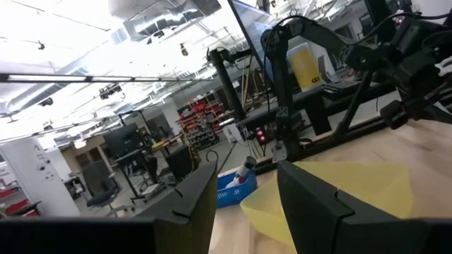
The axial distance from the jaws to the shallow yellow plastic tray seen at (376, 182) is 25.2 centimeters.
To point right at the shallow yellow plastic tray seen at (376, 182), I need to shift 25.3 centimeters right and 17.2 centimeters down.
